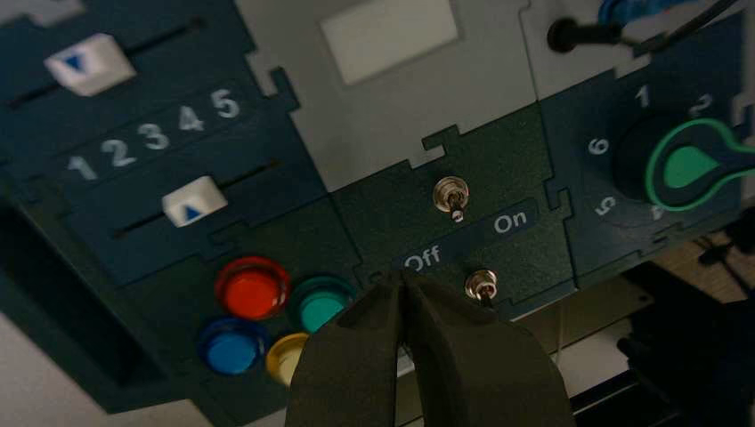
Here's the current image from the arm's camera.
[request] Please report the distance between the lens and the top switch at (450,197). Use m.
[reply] 0.170m.
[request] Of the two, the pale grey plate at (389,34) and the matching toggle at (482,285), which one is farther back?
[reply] The matching toggle.
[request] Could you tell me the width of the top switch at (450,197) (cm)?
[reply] 1.5cm.
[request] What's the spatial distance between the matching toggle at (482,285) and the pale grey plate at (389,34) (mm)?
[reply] 122mm.
